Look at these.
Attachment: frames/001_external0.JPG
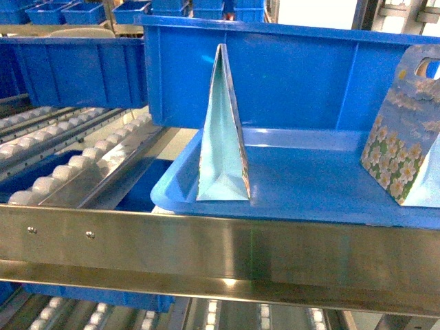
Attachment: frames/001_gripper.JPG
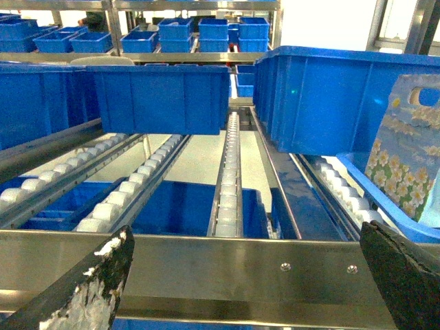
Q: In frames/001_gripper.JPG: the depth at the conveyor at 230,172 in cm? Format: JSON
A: {"estimate_cm": 46.7}
